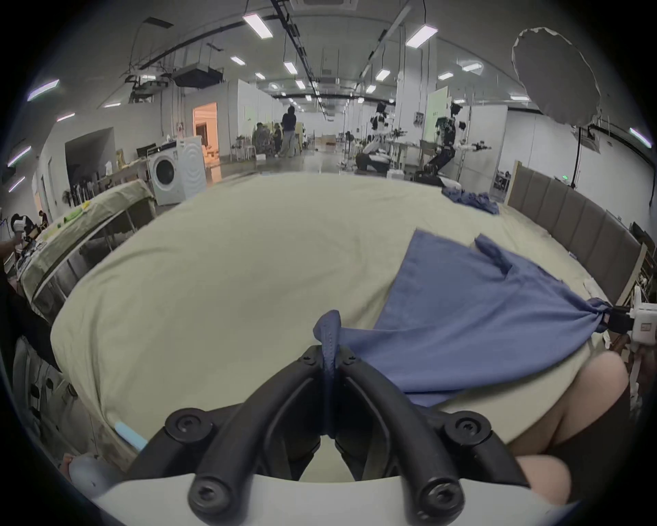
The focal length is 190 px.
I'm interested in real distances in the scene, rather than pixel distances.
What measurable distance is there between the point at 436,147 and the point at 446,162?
0.864ft

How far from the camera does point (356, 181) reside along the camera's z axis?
0.855 metres

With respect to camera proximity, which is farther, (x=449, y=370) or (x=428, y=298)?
(x=428, y=298)

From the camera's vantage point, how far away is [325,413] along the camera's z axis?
0.281ft

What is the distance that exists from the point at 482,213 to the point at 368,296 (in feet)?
2.742

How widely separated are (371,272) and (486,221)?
0.662 metres

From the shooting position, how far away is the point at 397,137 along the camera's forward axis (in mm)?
3434

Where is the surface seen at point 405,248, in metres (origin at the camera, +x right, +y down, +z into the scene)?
(0.153, -0.032, 0.369)

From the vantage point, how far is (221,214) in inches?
19.09

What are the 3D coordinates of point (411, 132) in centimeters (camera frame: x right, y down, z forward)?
(256.3, -408.2, 476.8)

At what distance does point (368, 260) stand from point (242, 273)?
20.6 centimetres

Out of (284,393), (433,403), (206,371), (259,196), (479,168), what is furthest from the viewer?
(479,168)

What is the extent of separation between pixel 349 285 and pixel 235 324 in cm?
15.9

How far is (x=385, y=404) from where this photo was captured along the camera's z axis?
0.208 ft

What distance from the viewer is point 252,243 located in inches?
13.95

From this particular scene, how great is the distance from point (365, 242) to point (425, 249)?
12.5cm

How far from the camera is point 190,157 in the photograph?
1869mm

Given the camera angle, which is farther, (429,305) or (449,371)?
(429,305)

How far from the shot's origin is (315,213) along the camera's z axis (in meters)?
0.488

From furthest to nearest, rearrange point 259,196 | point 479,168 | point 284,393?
point 479,168
point 259,196
point 284,393

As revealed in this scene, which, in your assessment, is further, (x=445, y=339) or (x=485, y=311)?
(x=485, y=311)

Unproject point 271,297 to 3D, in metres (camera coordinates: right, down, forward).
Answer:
(-0.075, 0.044, 0.244)

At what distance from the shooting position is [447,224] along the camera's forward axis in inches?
19.95
